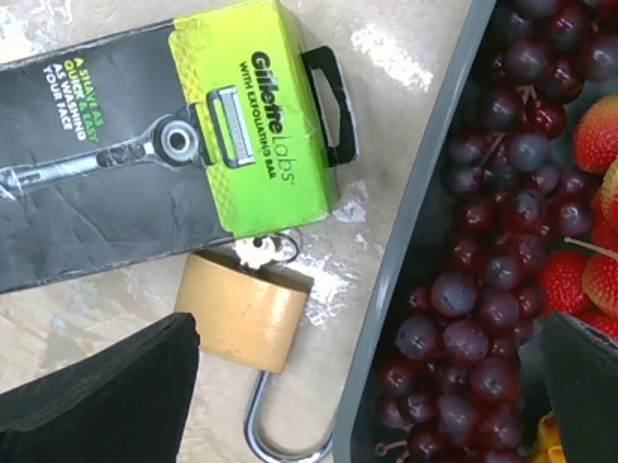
Query: depth from camera for the spot at (130,301)
[inches] Digits only.
Result: 13.5
Query: How far is the spot at (352,224) from where the picture was taken (inches)? Digits only.
Result: 12.5
Query: Give me the depth of the spot at (433,432). [inches] Digits only.
Result: 10.9
Query: Which is further into the scene, the spot at (615,459) or the spot at (248,54)?
Result: spot at (248,54)
Query: Say whether the spot at (396,406) is located less than 20 in from the camera that shot this. Return a boolean.
Result: True
Query: If I'm looking through this camera, how far away is the spot at (229,18) (inches)? Digits only.
Result: 10.0
Query: Estimate the real-world distance between the spot at (352,224) and the spot at (130,301). [inches] Digits only.
Result: 5.3
